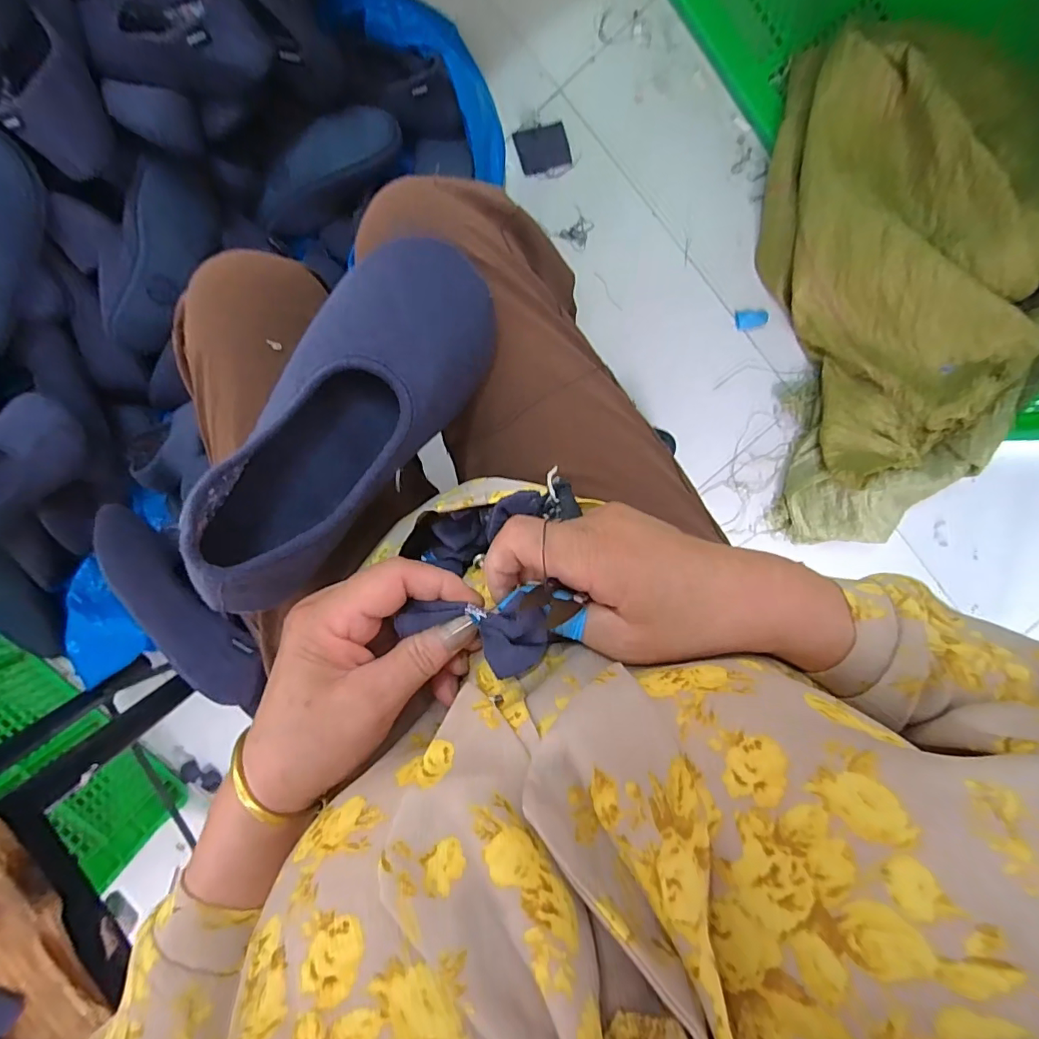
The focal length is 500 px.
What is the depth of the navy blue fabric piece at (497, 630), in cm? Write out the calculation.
Opposite edges: (399, 639), (549, 628)
Real size across the view ≈ 7.0 cm
Size in the image = √((549 − 399)² + (639 − 628)²) = 150 px
Depth = focal length × real size / size in the image = 500 × 7.0 / 150 = 23.3 cm
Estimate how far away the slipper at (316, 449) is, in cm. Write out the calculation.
Opposite edges: (468, 259), (204, 601)
Real size across the view ≈ 24.9 cm
Size in the image = √((468 − 204)² + (601 − 259)²) = 432 px
Depth = focal length × real size / size in the image = 500 × 24.9 / 432 = 28.8 cm
